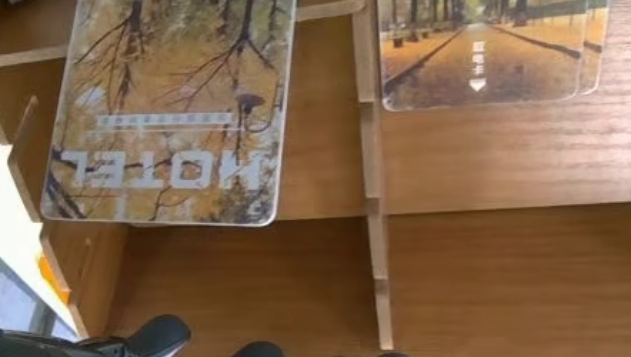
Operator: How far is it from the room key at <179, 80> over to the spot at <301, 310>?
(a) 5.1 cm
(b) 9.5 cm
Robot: (b)
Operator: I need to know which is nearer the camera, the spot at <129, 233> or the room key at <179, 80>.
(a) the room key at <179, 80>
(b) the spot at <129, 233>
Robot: (a)
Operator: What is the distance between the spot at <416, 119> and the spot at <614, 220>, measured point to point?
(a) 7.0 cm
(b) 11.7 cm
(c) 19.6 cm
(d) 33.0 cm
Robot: (a)
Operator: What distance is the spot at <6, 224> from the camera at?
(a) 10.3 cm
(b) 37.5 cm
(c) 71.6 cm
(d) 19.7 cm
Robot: (b)
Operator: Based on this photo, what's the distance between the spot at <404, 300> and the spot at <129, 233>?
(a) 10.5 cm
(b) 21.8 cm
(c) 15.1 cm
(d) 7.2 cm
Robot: (a)
